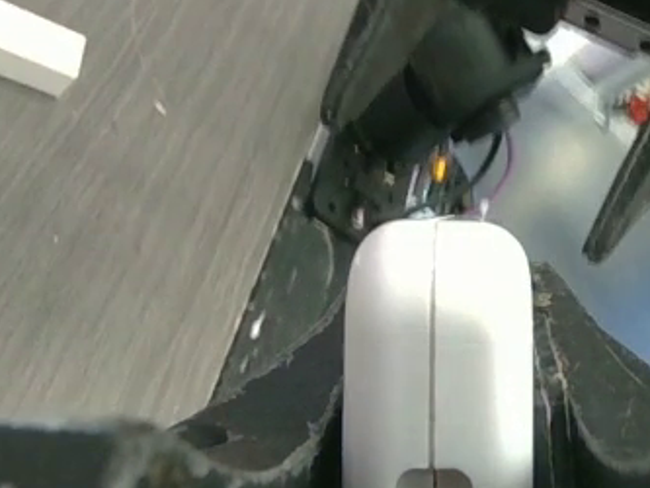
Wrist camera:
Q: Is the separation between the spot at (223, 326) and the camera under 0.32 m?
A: nope
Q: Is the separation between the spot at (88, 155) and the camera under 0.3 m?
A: nope
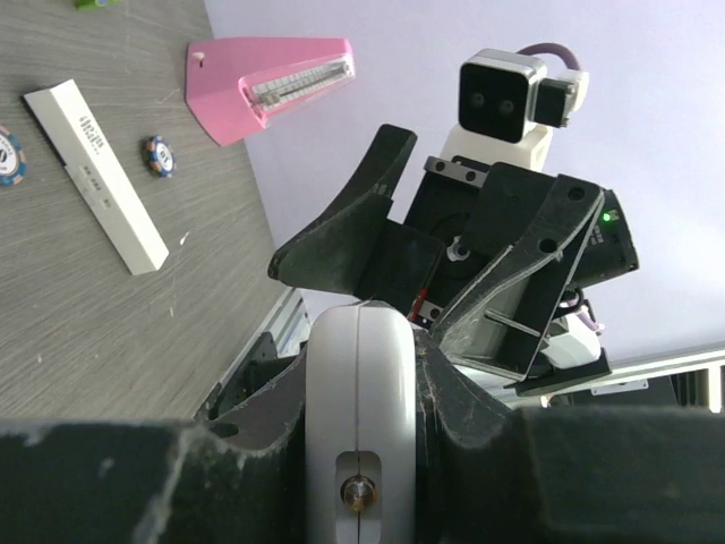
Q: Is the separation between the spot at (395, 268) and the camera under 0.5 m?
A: yep
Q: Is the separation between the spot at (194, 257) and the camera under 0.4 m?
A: nope
